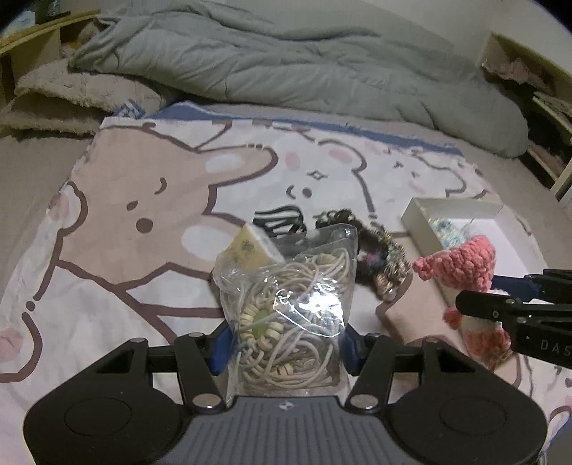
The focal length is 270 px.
How far away does the point at (423, 116) sit from the point where this was shot? (Unit: centimetres) Roughly is fine. Use a full sentence.
As far as I can tell, the point at (423, 116) is 72 centimetres from the camera.
Estimate the camera's range to the point at (117, 161). (Unit: centimetres) Roughly is fine. Use a full sentence.
The distance between the lens and the point at (117, 161) is 36 centimetres.
I'd like the distance from the camera to the point at (351, 116). (Unit: centimetres) Roughly is fine. Use a full sentence.
The distance from the camera to the point at (351, 116) is 67 centimetres.
how far between the point at (423, 116) and the point at (235, 37)
(Unit: centimetres) Roughly is fine. Use a full sentence.
The point at (423, 116) and the point at (235, 37) sit about 66 centimetres from each other.
What's the z-distance of the point at (236, 63) from the camera? (Unit: centimetres) Roughly is fine. Use a full sentence.
The camera's distance to the point at (236, 63) comes out to 53 centimetres.
How far away does the point at (216, 348) sit from the point where this was shot? (Unit: centimetres) Roughly is fine. Use a full sentence.
As far as I can tell, the point at (216, 348) is 11 centimetres from the camera.
